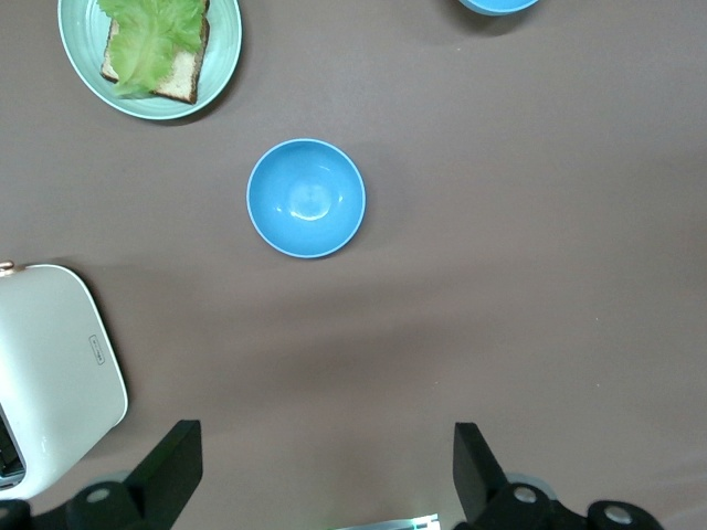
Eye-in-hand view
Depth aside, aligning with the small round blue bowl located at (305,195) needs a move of 53 mm to the left and 120 mm up.
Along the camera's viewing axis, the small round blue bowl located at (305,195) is 524 mm out.
